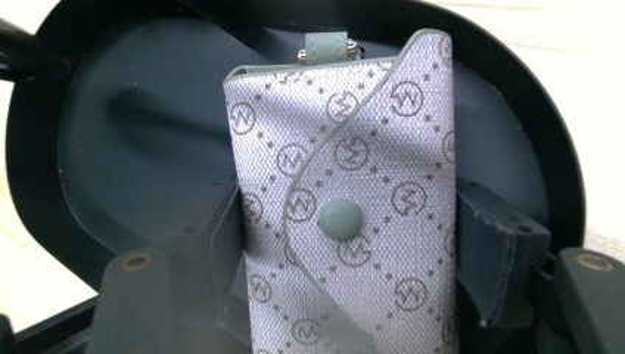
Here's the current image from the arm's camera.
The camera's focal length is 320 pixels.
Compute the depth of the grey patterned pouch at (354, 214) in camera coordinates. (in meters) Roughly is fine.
about 0.08m

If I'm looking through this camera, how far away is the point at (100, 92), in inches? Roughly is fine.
about 8in

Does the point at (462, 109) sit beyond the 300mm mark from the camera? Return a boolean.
false

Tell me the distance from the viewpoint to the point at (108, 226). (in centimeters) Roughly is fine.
about 20cm

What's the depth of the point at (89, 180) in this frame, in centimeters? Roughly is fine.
about 21cm

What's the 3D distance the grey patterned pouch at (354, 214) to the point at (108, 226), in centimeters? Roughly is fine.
about 18cm

